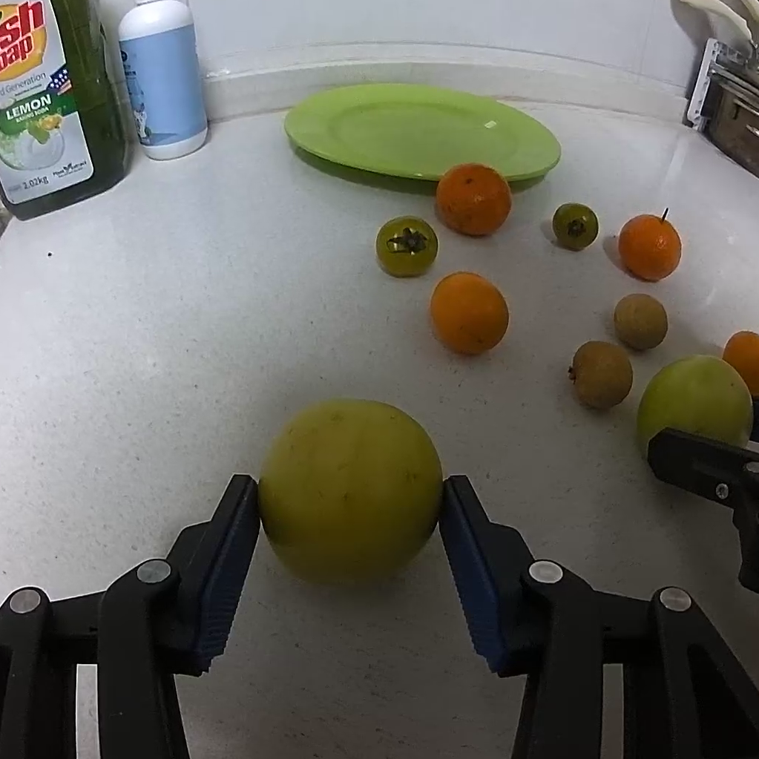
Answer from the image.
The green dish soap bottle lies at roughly 18 cm from the camera.
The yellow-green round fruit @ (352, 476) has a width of 4 cm.
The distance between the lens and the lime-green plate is 34 cm.
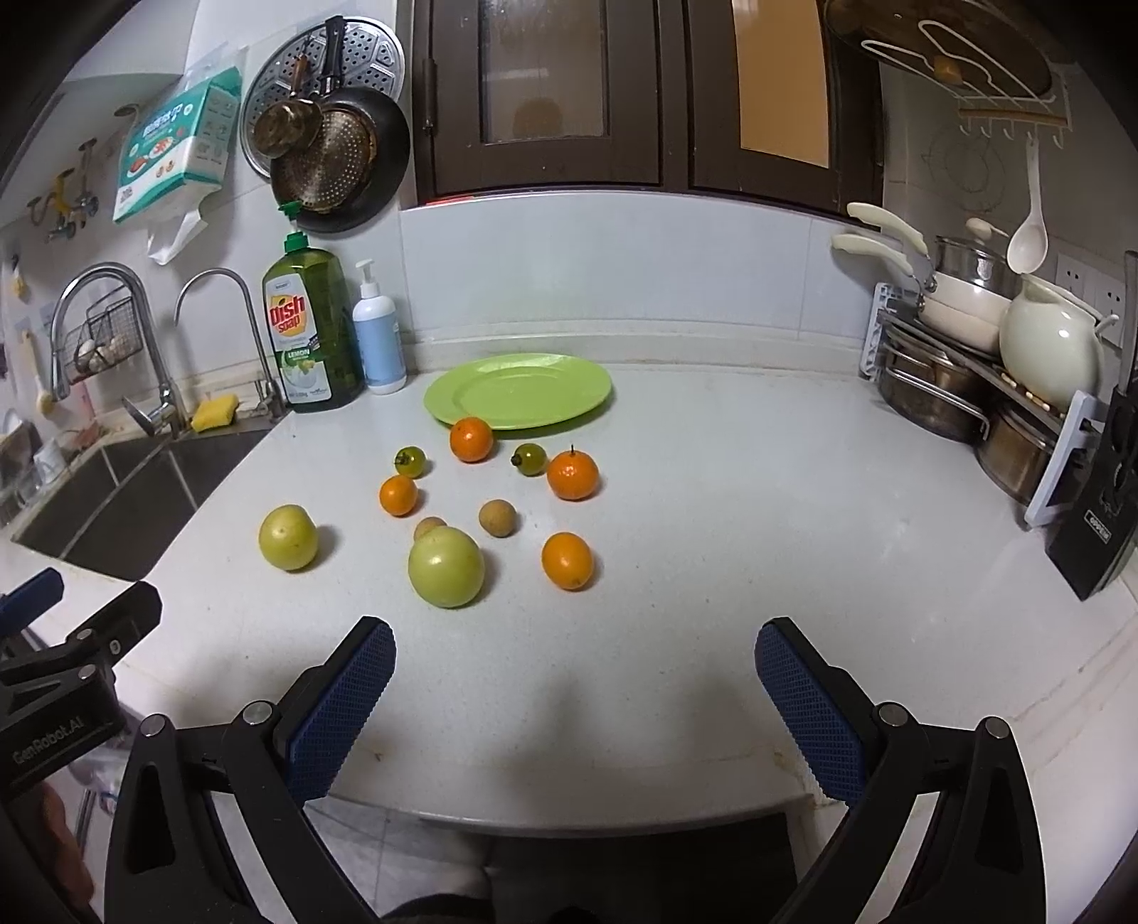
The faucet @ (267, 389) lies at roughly 53 cm from the camera.
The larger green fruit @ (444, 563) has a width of 5 cm.
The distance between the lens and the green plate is 53 cm.
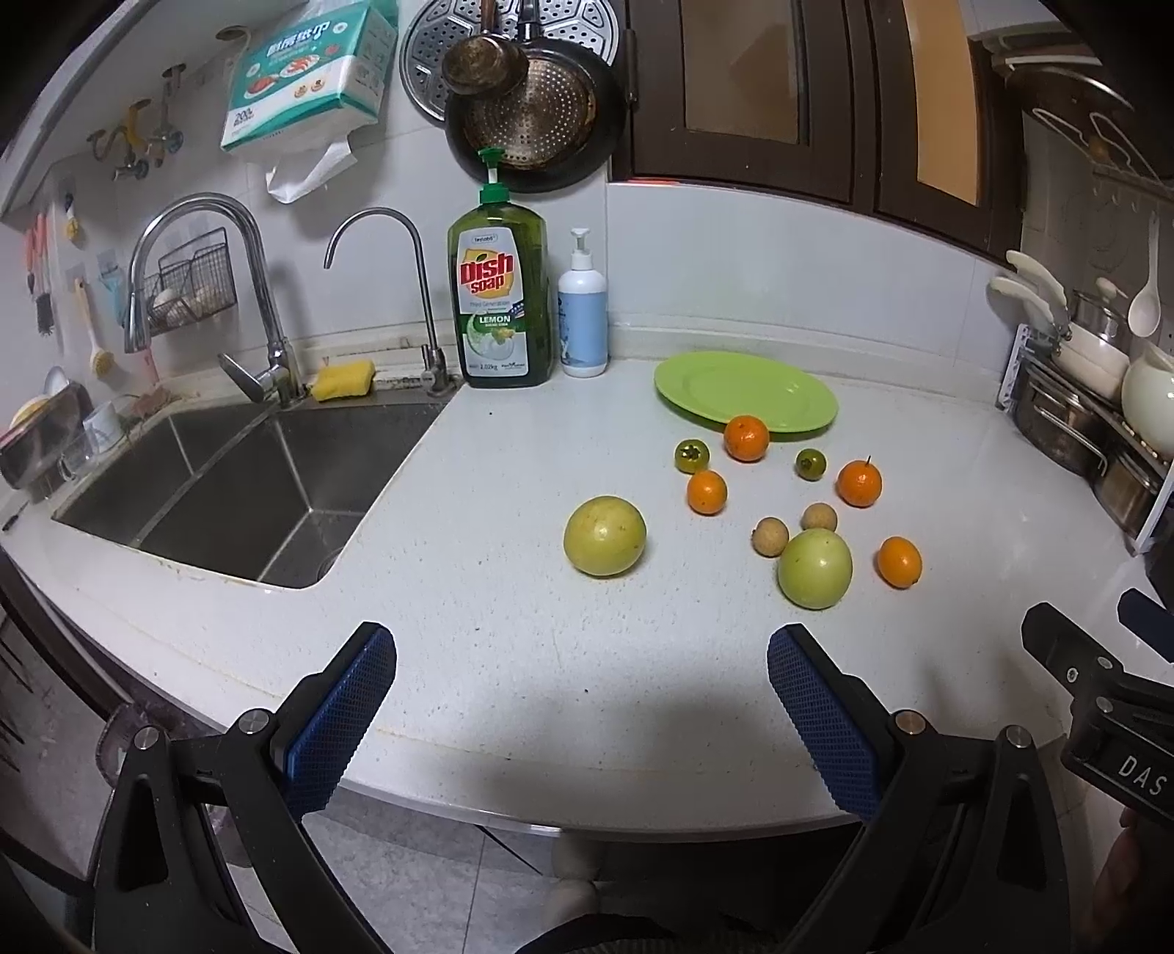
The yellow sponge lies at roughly 58 cm from the camera.
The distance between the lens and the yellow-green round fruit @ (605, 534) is 26 cm.
